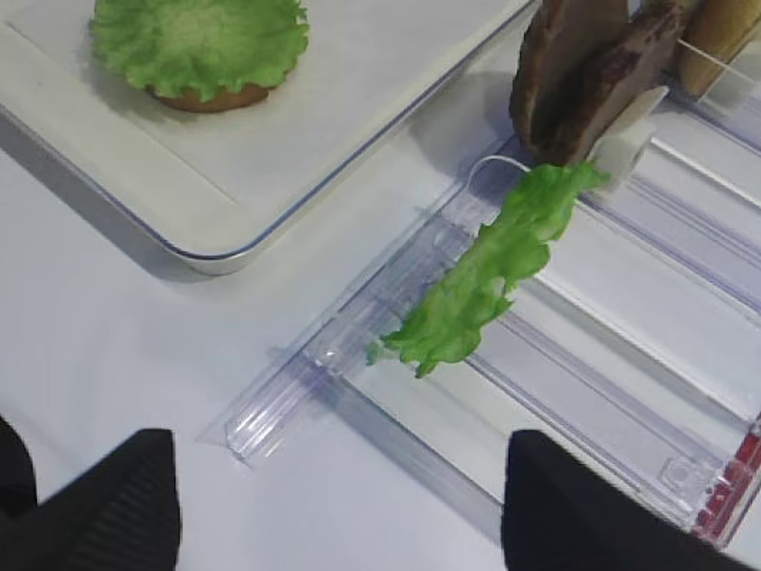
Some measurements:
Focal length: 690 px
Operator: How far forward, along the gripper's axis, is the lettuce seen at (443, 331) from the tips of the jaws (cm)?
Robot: 12.4 cm
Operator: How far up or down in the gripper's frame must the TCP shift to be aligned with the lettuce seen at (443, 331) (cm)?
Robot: 2.7 cm down
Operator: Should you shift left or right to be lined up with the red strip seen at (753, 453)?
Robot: Right
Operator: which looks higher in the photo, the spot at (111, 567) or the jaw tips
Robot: The jaw tips
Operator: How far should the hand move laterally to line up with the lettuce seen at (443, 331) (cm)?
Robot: 3.6 cm to the right
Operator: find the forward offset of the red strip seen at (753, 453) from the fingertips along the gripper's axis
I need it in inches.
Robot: 6.2 in
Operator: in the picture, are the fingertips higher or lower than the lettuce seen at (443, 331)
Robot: Lower
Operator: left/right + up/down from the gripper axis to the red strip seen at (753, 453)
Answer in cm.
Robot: 17.8 cm to the right, 9.7 cm down
